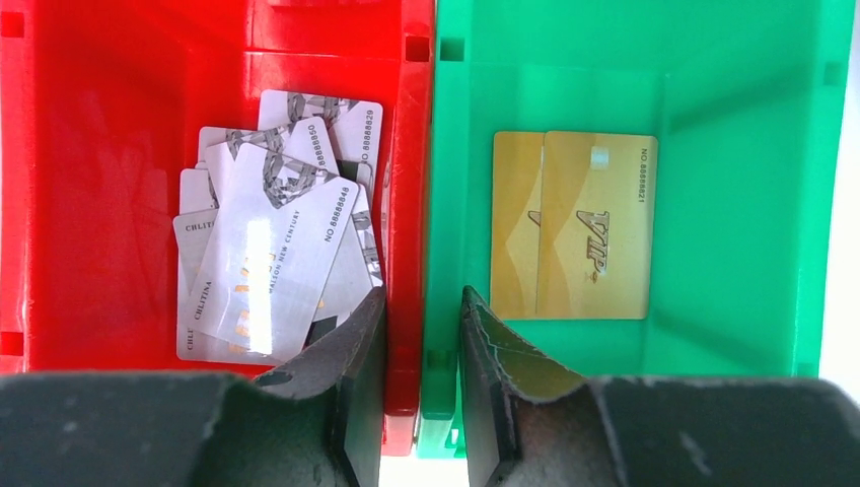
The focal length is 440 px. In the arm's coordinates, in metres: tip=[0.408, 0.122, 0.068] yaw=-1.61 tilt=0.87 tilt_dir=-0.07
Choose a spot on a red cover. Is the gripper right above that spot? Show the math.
Red cover: at (130, 71)
Spot straight below the gripper: (423, 294)
Error right in the picture ≈ -0.102 m
Error up in the picture ≈ 0.079 m
Picture right, in the arm's axes = (cos(yaw), sin(yaw)) = (cos(-1.61), sin(-1.61)) = (-0.039, -0.999)
Picture up, in the arm's axes = (-sin(yaw), cos(yaw)) = (0.999, -0.039)
Move = error right · picture right + error up · picture up = -0.102 · (-0.039, -0.999) + 0.079 · (0.999, -0.039) = (0.083, 0.099) m
Target = tip + move = (0.408, 0.122) + (0.083, 0.099) = (0.491, 0.221) m
Length of the move = √(0.083² + 0.099²) = 0.129 m
Lined up (within 0.02 m)? 0.129 ≥ 0.02, so no
